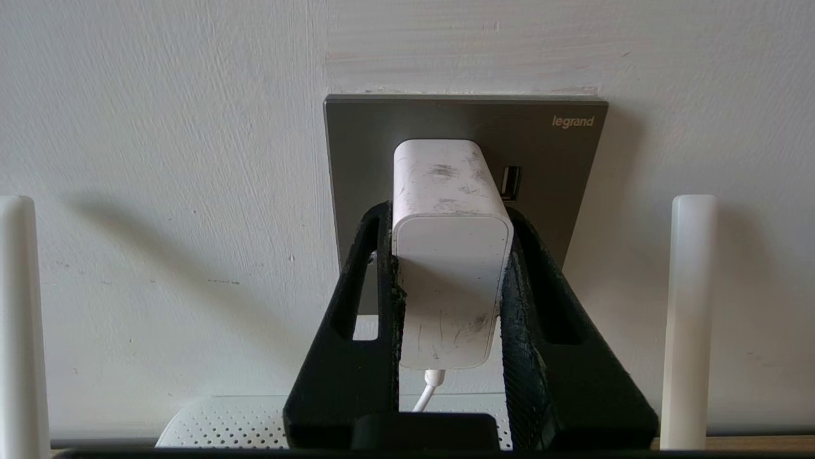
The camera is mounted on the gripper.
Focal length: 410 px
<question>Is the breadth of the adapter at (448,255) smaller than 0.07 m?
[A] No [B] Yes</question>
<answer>[B] Yes</answer>
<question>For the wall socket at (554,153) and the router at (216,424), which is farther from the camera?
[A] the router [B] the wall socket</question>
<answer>[A] the router</answer>
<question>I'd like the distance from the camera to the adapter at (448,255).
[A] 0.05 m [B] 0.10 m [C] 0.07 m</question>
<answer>[B] 0.10 m</answer>
